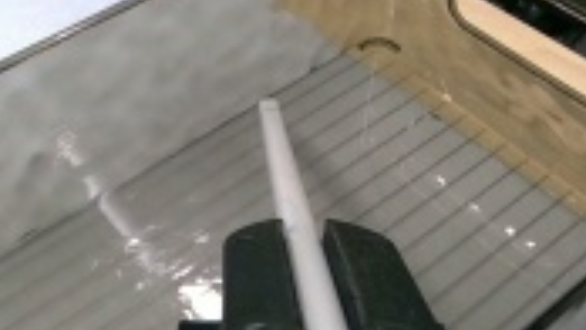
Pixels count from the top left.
Prompt: If I'm looking through this camera, how far away is the point at x=385, y=89, in metres? Number only.
Response: 0.309

Prompt: What's the camera depth reading for the point at x=510, y=48, in metres? Number only.
Response: 0.280

Prompt: Tell me how far into the scene the point at x=210, y=210 sits, measured from the camera. Report lengths in metres. Number only.
Response: 0.266

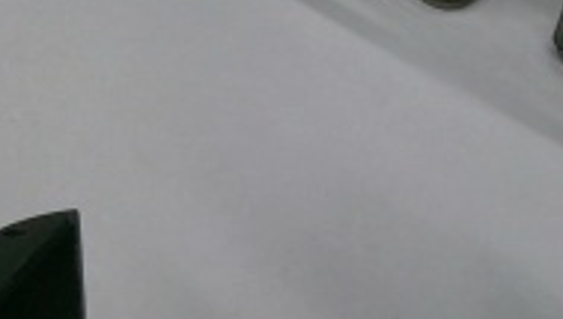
Prompt: If I'm looking through this camera, how far away is the point at x=204, y=22, in metres? Number only.
Response: 0.229

Prompt: What's the camera depth reading for the point at x=409, y=144, in metres? Number only.
Response: 0.182

Prompt: Tell me how far into the scene the point at x=117, y=287 sits, measured from the camera. Report lengths in metres. Number only.
Response: 0.154

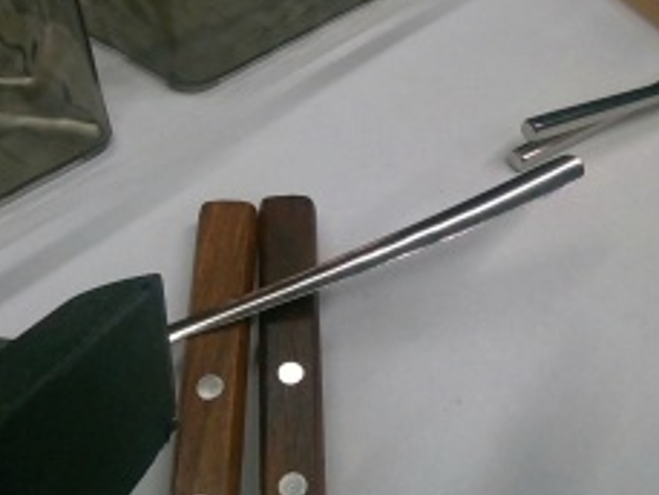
Prompt: If I'm looking through this camera, how far away is the point at x=438, y=338, in metres? Number only.
Response: 0.169

Prompt: What's the camera depth reading for the point at x=424, y=214, in metres? Number only.
Response: 0.201

Prompt: Tell me how far into the scene the point at x=349, y=231 sits, measured from the camera. Report lengths in metres. Number only.
Response: 0.194

